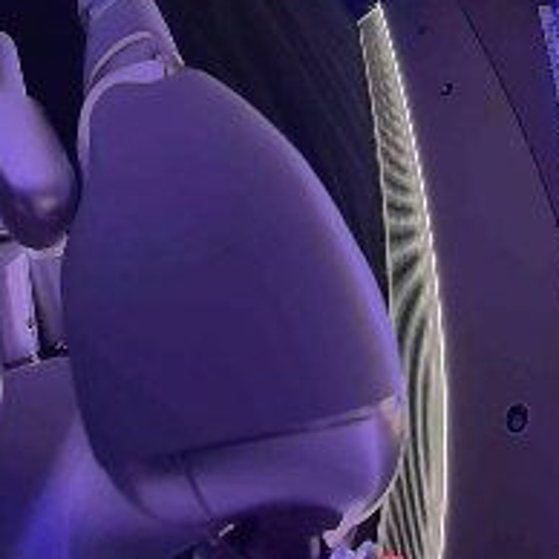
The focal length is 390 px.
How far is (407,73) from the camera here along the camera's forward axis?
229.2cm

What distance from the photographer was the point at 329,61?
1856 mm

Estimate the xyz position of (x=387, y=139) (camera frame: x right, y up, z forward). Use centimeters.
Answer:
(62.5, 57.1, 217.8)

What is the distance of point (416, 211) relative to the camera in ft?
6.142

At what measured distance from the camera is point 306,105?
56.77 inches

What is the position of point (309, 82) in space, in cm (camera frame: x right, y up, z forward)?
(14.9, 61.5, 153.4)

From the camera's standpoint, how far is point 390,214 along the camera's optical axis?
1.946m

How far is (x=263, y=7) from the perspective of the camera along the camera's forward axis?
51.78 inches

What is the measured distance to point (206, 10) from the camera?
949 mm

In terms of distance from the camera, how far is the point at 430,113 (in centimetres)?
205.5

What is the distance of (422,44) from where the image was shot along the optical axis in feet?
7.555

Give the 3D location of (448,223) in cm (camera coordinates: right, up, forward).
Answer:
(75.5, 15.2, 175.7)
